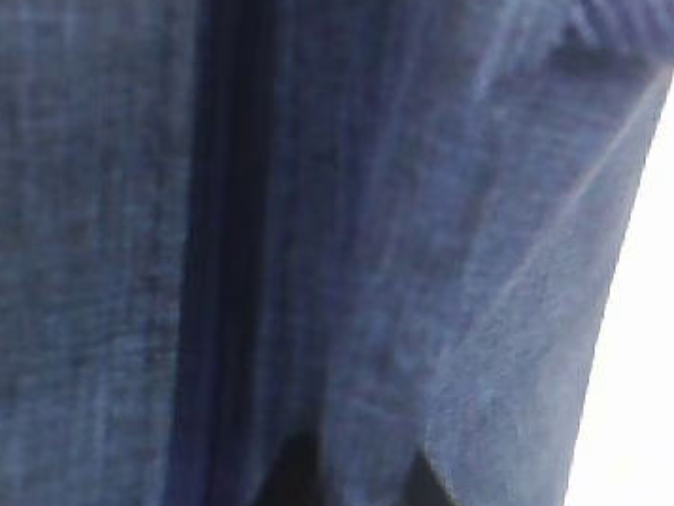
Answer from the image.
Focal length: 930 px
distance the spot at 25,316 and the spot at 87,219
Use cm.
1.2 centimetres
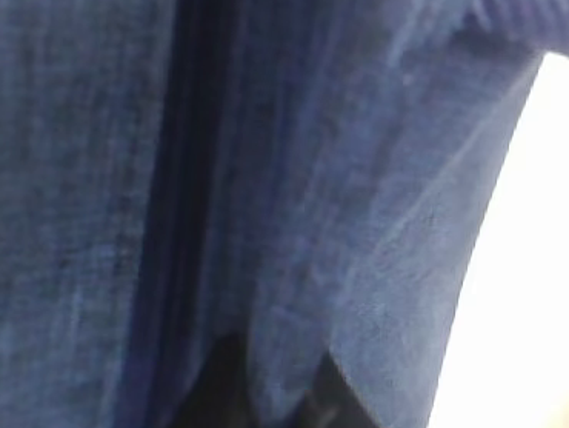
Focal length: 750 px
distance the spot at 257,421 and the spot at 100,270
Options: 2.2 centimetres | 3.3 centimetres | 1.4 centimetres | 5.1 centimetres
3.3 centimetres
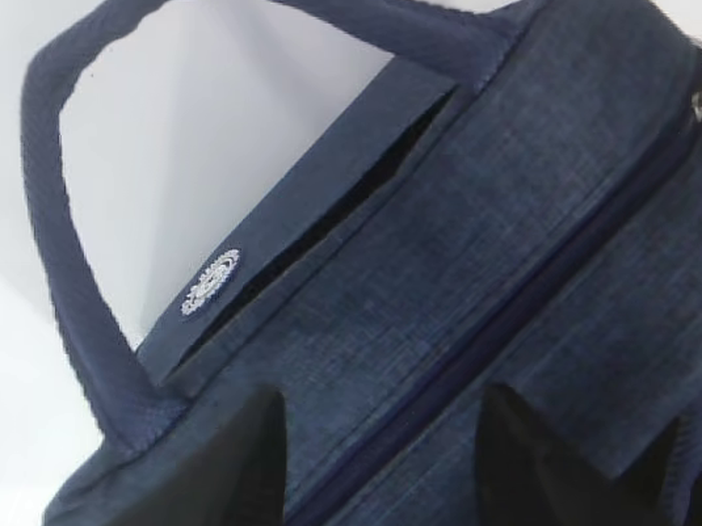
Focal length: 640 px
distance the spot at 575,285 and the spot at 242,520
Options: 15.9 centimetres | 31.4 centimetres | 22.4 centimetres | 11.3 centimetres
11.3 centimetres
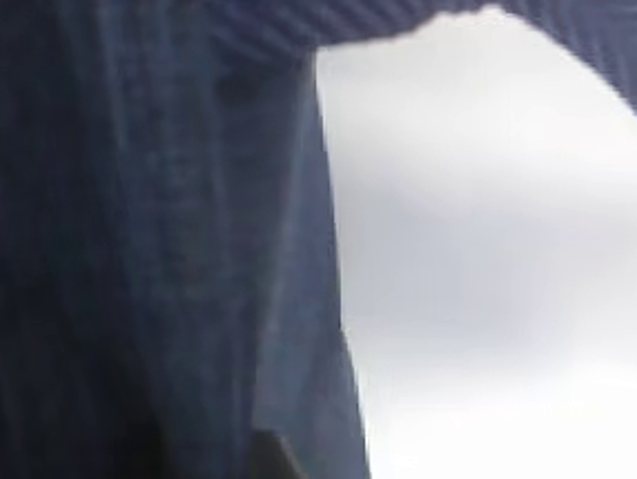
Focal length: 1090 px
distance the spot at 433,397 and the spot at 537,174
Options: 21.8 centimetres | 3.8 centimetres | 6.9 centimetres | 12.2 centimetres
6.9 centimetres
